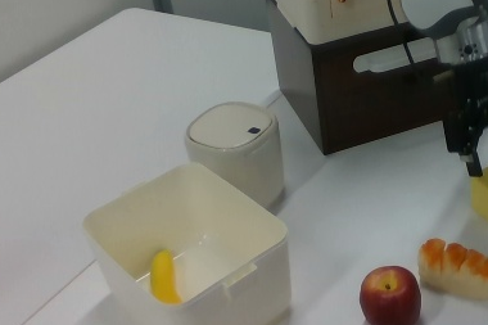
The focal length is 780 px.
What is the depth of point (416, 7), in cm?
94.9
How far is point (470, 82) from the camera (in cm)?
108.2
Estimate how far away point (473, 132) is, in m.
1.099
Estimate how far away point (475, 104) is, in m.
1.101
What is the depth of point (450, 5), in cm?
91.6
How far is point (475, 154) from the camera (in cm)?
109.8
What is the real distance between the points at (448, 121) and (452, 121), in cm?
0.7
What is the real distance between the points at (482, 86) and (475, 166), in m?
0.114
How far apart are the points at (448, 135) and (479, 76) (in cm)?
9.2
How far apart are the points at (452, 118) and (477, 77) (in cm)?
6.6
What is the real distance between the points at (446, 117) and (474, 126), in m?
0.050
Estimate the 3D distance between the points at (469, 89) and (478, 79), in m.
0.019
